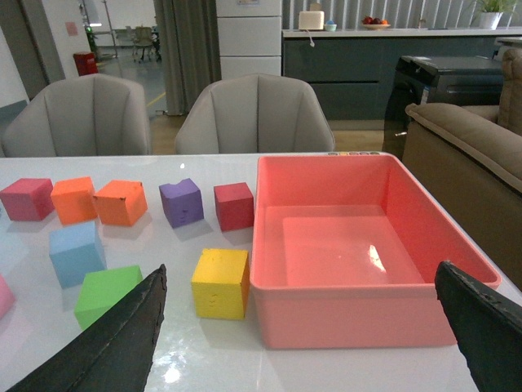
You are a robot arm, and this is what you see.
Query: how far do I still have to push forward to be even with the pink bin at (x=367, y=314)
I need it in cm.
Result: 14.9 centimetres
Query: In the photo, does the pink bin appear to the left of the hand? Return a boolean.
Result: false
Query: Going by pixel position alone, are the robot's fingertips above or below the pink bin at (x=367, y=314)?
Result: above
